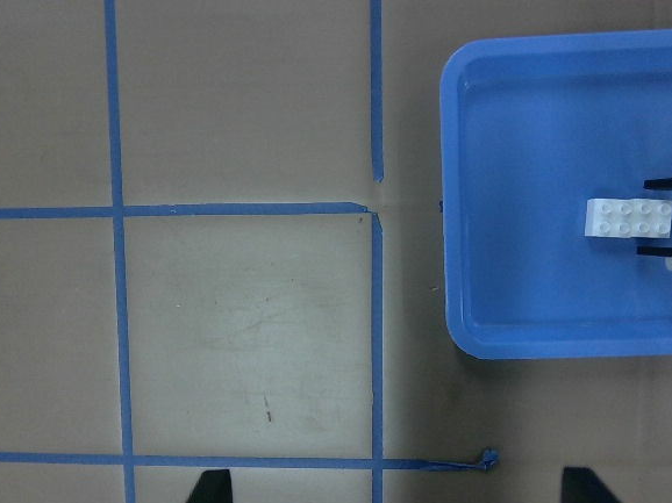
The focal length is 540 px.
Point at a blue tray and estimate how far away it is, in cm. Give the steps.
Position in the image: (557, 122)
Edges: (582, 35), (591, 355)
Apparent span = √((591 - 582)² + (355 - 35)²) = 320 px
Actual span ≈ 26.0 cm
Depth = focal length × actual span / apparent span = 540 × 26.0 / 320 = 43.9 cm
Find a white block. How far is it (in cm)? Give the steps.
Position in the image: (637, 217)
Edges: (586, 218), (671, 218)
Apparent span = 671 - 586 = 85 px
Actual span ≈ 6.9 cm
Depth = focal length × actual span / apparent span = 540 × 6.9 / 85 = 43.8 cm
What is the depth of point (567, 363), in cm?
48.7
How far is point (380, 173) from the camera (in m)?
0.483
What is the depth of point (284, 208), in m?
0.491
